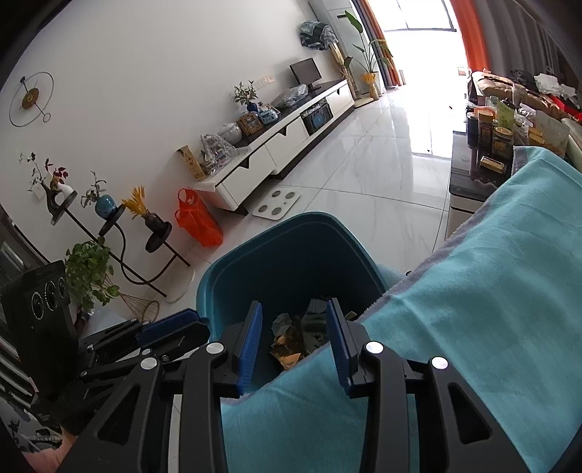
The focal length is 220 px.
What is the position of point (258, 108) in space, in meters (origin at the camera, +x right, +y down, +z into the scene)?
(-0.301, -1.251, 1.647)

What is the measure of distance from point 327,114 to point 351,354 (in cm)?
230.7

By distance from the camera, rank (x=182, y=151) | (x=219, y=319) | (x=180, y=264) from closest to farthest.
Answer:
1. (x=219, y=319)
2. (x=182, y=151)
3. (x=180, y=264)

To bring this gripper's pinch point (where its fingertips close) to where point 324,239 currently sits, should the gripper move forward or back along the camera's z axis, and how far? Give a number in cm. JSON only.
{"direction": "forward", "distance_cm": 15.1}

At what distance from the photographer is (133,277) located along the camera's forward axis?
4.177 ft

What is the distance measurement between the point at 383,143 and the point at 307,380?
1.90m

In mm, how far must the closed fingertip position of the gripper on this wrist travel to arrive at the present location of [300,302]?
225

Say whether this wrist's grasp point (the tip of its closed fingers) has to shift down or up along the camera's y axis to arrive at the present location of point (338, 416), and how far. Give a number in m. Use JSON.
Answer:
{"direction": "down", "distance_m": 0.046}

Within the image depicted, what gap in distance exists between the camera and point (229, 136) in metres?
1.54

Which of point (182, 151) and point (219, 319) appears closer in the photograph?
point (219, 319)

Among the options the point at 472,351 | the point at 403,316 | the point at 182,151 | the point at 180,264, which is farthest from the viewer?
the point at 180,264

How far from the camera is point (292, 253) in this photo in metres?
0.30

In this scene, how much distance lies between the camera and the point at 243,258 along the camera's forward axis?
29.1cm

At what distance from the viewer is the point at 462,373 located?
3.00 inches

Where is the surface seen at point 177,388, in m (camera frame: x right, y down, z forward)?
(-0.042, 0.049, 0.062)

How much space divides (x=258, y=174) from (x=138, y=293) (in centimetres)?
127.0

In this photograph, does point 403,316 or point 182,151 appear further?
point 182,151

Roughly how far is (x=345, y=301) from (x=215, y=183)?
4.282 feet

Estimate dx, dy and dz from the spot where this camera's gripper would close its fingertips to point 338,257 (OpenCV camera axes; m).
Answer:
(0.055, -0.031, 0.148)

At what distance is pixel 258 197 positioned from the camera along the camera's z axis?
171.0cm

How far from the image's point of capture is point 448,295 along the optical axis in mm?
105

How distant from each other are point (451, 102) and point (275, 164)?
223.7cm

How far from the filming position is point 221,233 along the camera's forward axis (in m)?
1.57

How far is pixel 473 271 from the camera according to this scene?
10.5 cm

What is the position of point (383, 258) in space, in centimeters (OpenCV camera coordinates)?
(41.4, 2.6, 96.9)

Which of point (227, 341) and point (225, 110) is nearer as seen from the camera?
point (227, 341)

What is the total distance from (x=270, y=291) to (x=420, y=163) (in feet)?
4.81
